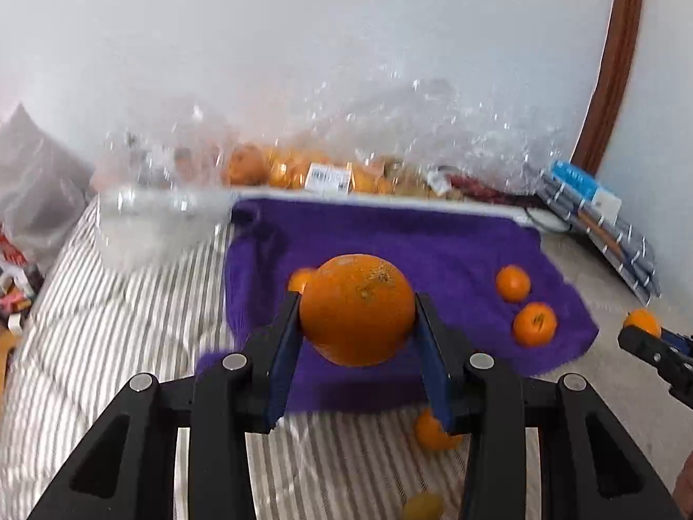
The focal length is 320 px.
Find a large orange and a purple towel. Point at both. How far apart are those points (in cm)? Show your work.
Large orange: pixel (357, 302), depth ≈ 9.9 cm
Purple towel: pixel (450, 257), depth ≈ 35.2 cm
Gap in the image plane ≈ 10.7 cm
Depth gap = 35.2 − 9.9 = 25.3 cm
Total distance = √(gap in the image plane² + depth gap²) = √(10.7² + 25.3²) = 27.5 cm
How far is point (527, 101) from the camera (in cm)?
55.0
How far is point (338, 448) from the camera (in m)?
0.168
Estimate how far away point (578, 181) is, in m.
0.498
